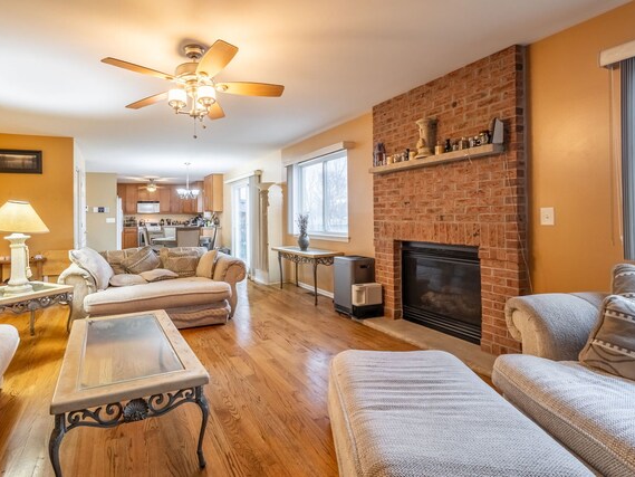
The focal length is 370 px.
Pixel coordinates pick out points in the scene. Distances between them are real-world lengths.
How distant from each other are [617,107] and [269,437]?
279 cm

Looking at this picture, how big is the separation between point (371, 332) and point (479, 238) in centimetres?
139

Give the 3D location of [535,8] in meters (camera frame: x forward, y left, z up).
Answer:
(2.32, -1.33, 1.40)

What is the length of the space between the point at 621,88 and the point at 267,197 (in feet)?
17.2

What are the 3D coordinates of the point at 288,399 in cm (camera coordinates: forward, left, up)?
(234, 19, -102)

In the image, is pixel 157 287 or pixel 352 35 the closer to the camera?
pixel 352 35

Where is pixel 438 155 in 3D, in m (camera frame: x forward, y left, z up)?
(3.31, -1.06, 0.73)

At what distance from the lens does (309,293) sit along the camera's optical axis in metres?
5.63

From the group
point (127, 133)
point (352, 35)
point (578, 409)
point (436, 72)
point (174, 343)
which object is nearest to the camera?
point (578, 409)

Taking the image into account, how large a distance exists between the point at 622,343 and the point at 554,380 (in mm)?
356

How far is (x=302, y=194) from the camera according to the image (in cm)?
612

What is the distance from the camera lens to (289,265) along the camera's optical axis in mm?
6426

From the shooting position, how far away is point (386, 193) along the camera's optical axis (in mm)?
4121

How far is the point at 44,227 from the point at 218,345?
6.26 ft

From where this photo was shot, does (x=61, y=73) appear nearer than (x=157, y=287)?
Yes

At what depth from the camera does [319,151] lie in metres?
5.24

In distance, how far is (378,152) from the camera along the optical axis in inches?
162

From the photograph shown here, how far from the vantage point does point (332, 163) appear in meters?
5.33

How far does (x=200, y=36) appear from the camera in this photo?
97.3 inches

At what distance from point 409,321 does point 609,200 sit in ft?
7.09

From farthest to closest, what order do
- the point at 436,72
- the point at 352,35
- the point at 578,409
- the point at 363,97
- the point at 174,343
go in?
the point at 363,97 → the point at 436,72 → the point at 352,35 → the point at 174,343 → the point at 578,409

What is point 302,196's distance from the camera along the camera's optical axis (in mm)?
6124
